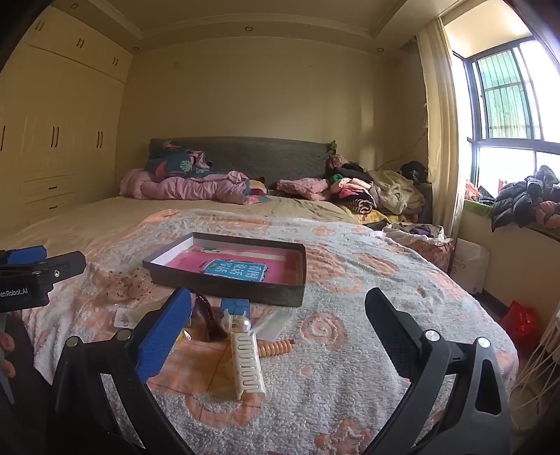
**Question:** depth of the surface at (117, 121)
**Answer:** 211 centimetres

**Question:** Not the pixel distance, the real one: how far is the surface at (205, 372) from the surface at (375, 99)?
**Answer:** 299 centimetres

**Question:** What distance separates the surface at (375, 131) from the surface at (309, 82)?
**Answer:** 101 centimetres

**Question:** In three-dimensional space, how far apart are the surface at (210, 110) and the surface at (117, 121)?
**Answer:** 146 centimetres

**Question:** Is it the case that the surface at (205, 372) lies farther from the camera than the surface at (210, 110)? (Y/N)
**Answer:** N

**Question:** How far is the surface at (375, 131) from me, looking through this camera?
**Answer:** 229 centimetres

